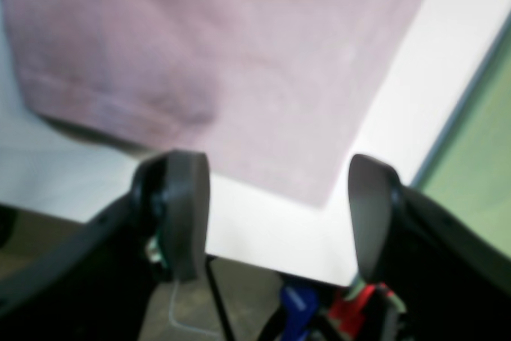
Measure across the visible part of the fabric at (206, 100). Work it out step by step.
Physical size ≈ 17.7 cm
Edges: (24, 100), (371, 100)
Size in pixels = 371 − 24 = 347 px
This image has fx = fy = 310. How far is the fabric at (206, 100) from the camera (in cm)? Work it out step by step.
Depth = focal length × physical size / size in pixels = 310 × 17.7 / 347 = 15.8 cm
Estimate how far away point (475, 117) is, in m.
0.229
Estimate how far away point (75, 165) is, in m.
0.144
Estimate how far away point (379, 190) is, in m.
0.087
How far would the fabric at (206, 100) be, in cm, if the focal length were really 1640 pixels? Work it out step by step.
Depth = focal length × physical size / size in pixels = 1640 × 17.7 / 347 = 83.7 cm
